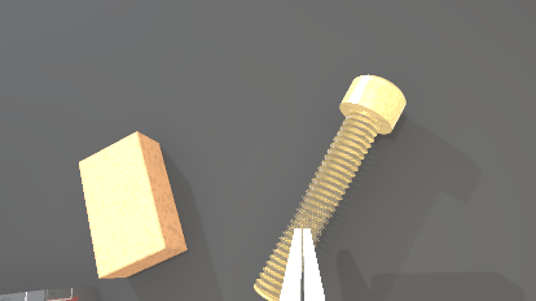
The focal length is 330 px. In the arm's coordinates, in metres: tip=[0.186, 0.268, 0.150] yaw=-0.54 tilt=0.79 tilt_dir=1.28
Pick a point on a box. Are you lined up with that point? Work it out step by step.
Box: at (130, 206)
Where the gripper would land, going straight down: (331, 246)
Error right in the image ≈ -0.117 m
Error up in the image ≈ 0.023 m
Image right, in the arm's axes = (cos(yaw), sin(yaw)) = (cos(-0.54), sin(-0.54)) = (0.858, -0.514)
Image up, in the arm's axes = (-sin(yaw), cos(yaw)) = (0.514, 0.858)
Move = error right × image right + error up × image up = -0.117 × (0.858, -0.514) + 0.023 × (0.514, 0.858) = (-0.089, 0.080) m
Target = tip + move = (0.186, 0.268) + (-0.089, 0.080) = (0.097, 0.348) m
Distance to move = √((-0.089)² + 0.080²) = 0.120 m
Lined up (within 0.02 m)? 0.120 ≥ 0.02, so no
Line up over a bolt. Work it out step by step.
Bolt: at (347, 151)
Where the gripper would land, going straight down: (331, 246)
Error right in the image ≈ 0.013 m
Error up in the image ≈ 0.047 m
Image right, in the arm's axes = (cos(yaw), sin(yaw)) = (cos(-0.54), sin(-0.54)) = (0.858, -0.514)
Image up, in the arm's axes = (-sin(yaw), cos(yaw)) = (0.514, 0.858)
Move = error right × image right + error up × image up = 0.013 × (0.858, -0.514) + 0.047 × (0.514, 0.858) = (0.035, 0.034) m
Target = tip + move = (0.186, 0.268) + (0.035, 0.034) = (0.221, 0.302) m
Distance to move = √(0.035² + 0.034²) = 0.049 m
Lined up before moving (within 0.02 m)? 0.049 ≥ 0.02, so no
